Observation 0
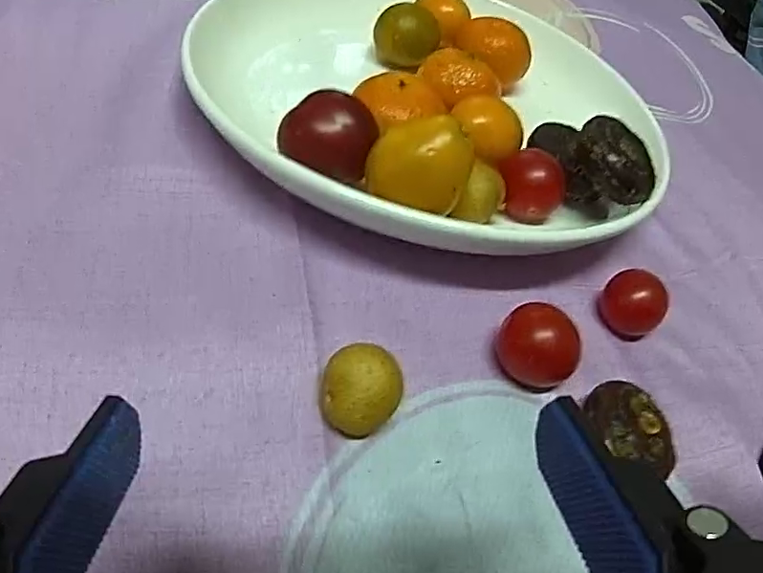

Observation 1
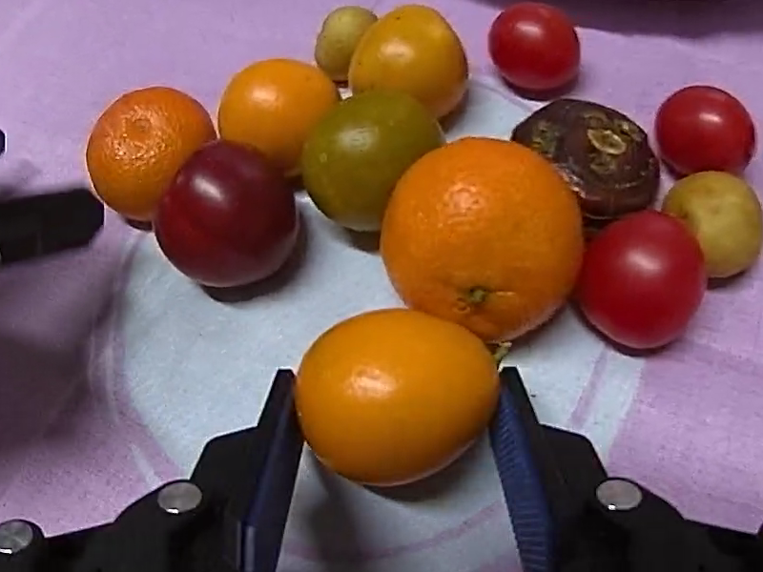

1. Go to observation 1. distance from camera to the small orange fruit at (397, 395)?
Its depth is about 9.8 cm.
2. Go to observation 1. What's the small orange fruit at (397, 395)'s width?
Roughly 3.8 cm.
